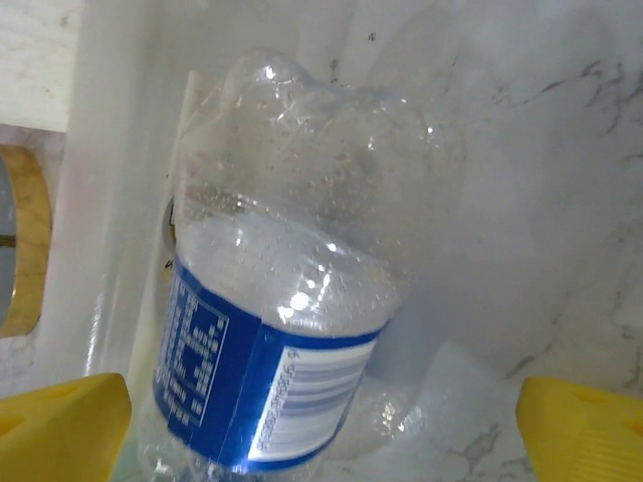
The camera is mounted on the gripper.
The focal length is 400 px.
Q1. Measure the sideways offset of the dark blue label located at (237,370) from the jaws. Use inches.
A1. Left 0.7 inches

